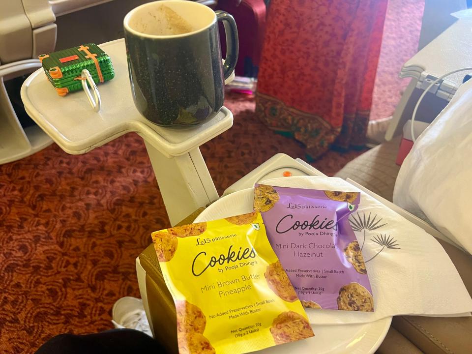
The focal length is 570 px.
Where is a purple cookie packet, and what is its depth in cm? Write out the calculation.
Pixel: (317, 245)
Edges: (280, 187), (357, 310)
Apparent span = sqrt((357 - 280)^2 + (310 - 187)^2) = 145 px
Real span ≈ 14.1 cm
Depth = focal length * real span / apparent span = 570 * 14.1 / 145 = 55.4 cm
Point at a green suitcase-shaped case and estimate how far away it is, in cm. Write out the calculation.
Pixel: (73, 67)
Edges: (44, 71), (111, 62)
Apparent span = sqrt((111 - 44)^2 + (71 - 62)^2) = 68 px
Real span ≈ 6.9 cm
Depth = focal length * real span / apparent span = 570 * 6.9 / 68 = 57.8 cm
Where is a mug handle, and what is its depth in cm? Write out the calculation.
Pixel: (229, 42)
Edges: (227, 12), (229, 76)
Apparent span = sqrt((229 - 227)^2 + (76 - 12)^2) = 64 px
Real span ≈ 6.2 cm
Depth = focal length * real span / apparent span = 570 * 6.2 / 64 = 55.2 cm
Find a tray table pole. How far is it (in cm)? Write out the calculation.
Pixel: (182, 182)
Edges: (144, 140), (197, 208)
Apparent span = sqrt((197 - 144)^2 + (208 - 140)^2) = 86 px
Real span ≈ 10.2 cm
Depth = focal length * real span / apparent span = 570 * 10.2 / 86 = 67.6 cm
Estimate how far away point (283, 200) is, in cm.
58.3
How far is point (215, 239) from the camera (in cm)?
54.4
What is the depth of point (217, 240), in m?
0.543
